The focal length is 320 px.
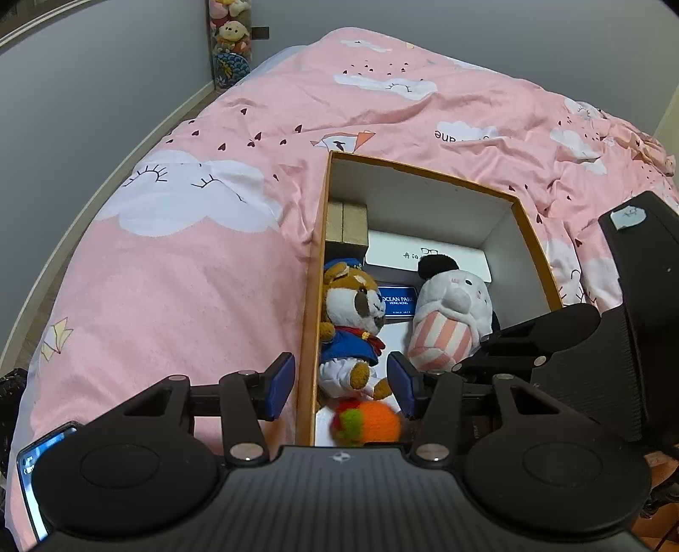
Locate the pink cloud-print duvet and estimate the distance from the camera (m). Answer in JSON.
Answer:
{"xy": [191, 254], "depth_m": 0.215}

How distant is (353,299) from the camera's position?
0.26 m

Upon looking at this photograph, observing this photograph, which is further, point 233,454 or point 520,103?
point 520,103

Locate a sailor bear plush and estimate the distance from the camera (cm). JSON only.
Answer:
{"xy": [352, 327], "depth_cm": 25.7}

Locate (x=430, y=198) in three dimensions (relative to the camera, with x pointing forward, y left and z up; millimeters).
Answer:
(316, -93, 89)

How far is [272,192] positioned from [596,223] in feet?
1.59

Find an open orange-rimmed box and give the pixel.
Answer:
[322,221]

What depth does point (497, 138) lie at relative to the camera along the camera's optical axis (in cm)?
47.6

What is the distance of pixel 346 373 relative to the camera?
22.8 centimetres

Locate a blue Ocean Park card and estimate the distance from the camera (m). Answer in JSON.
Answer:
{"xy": [397, 301], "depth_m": 0.326}

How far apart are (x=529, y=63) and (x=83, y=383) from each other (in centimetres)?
223.8

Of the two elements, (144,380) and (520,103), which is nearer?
(144,380)

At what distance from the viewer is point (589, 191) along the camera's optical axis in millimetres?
478

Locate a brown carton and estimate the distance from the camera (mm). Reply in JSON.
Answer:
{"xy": [348, 226], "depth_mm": 300}

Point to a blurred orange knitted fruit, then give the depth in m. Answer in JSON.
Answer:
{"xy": [369, 425], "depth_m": 0.222}

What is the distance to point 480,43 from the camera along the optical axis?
1.33m

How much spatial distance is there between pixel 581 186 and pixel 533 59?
1.56m

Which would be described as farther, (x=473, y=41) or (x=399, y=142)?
(x=473, y=41)

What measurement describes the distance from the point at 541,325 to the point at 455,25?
6.529 ft

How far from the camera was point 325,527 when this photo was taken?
0.04 m

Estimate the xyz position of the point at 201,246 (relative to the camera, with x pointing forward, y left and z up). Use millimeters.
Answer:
(224, 107, 28)

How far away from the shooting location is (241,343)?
0.20 metres

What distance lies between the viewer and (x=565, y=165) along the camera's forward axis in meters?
0.49
